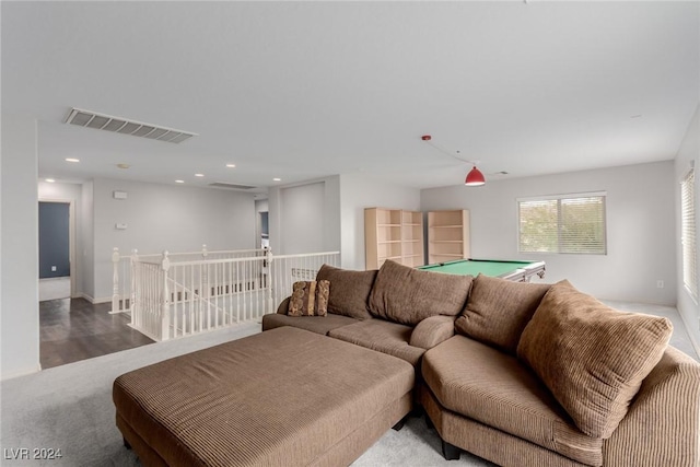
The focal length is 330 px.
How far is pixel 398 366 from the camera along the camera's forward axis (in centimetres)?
202

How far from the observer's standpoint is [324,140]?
154 inches

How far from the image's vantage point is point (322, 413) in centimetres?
149

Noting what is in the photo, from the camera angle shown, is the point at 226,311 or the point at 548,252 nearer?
the point at 226,311

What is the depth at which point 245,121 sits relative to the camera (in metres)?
3.23

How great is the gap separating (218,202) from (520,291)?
742cm

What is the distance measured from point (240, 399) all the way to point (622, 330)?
1754mm

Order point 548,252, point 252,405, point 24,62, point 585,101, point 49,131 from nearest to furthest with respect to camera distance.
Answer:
point 252,405 < point 24,62 < point 585,101 < point 49,131 < point 548,252

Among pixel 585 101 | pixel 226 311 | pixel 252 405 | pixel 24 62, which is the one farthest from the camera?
pixel 226 311

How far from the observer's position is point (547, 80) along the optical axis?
2408mm

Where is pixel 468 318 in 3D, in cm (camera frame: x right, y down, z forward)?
(90, 64, 248)

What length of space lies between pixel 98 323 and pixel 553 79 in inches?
245

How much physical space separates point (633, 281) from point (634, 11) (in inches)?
223

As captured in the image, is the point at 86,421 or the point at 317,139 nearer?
the point at 86,421

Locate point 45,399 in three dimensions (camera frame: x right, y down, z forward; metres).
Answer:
(-2.35, 1.28, 2.53)

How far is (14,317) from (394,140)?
4.11m

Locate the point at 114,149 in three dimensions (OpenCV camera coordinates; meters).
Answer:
(-3.01, -1.08, 4.20)

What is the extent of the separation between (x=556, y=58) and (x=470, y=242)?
580 centimetres

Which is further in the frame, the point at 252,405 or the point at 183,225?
the point at 183,225

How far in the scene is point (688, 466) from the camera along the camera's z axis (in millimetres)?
1253

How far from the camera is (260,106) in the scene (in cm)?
287

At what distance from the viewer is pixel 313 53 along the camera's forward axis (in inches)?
79.6

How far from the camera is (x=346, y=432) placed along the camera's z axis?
5.16 feet
